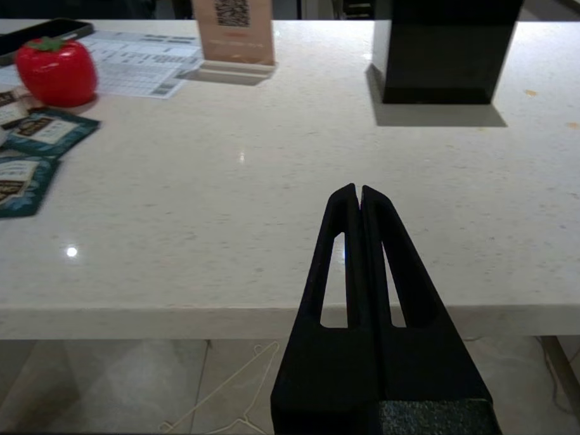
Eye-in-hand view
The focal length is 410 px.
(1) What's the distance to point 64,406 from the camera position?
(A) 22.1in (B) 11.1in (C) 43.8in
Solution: (C) 43.8in
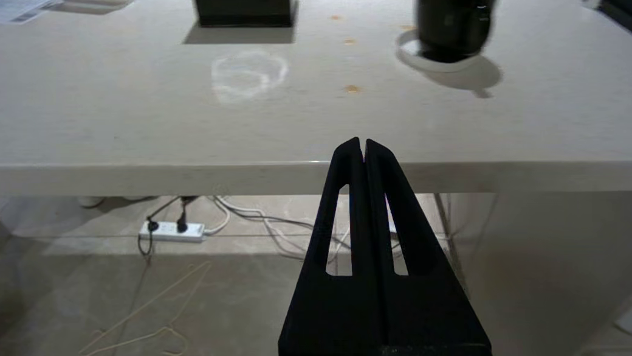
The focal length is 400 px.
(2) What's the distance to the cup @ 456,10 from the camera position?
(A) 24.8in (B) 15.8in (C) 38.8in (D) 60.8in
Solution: (B) 15.8in
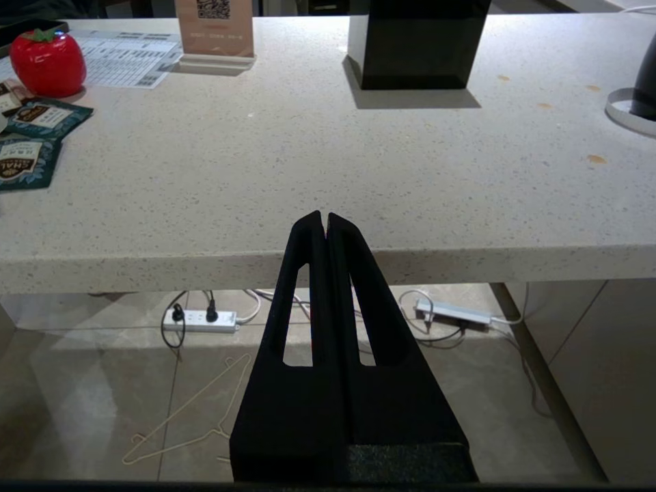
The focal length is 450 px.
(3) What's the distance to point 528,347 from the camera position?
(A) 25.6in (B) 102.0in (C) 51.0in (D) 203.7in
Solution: (C) 51.0in
